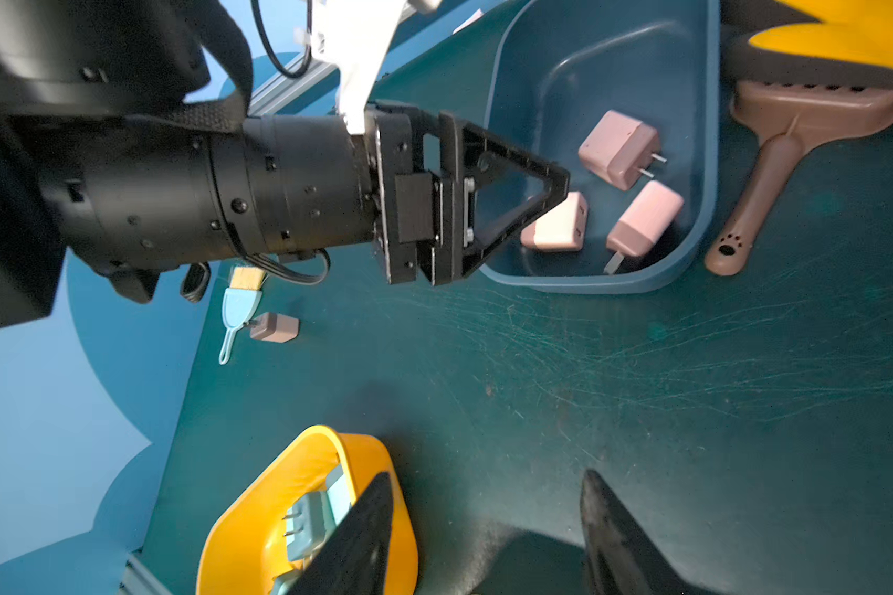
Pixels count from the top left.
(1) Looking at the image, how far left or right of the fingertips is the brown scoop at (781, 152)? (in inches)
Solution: 7.6 inches to the right, approximately.
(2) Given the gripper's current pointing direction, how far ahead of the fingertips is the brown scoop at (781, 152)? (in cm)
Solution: Approximately 18.0 centimeters.
